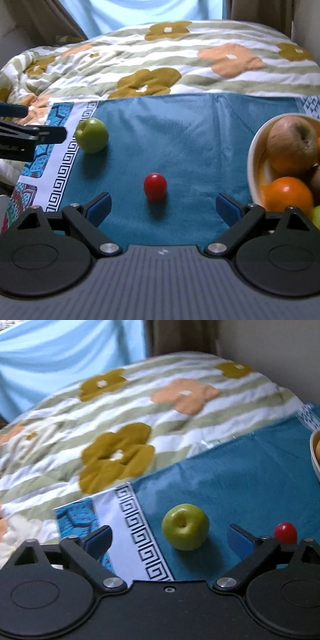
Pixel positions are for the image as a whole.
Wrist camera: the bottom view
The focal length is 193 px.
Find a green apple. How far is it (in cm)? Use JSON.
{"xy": [185, 527], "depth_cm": 19.8}
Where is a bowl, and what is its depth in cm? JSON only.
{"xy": [319, 470], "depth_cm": 23.4}
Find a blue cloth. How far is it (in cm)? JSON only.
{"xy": [245, 482], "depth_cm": 27.5}
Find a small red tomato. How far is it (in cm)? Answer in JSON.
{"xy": [285, 532], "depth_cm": 20.0}
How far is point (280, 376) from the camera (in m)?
0.874
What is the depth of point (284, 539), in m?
0.197
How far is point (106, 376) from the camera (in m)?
0.914
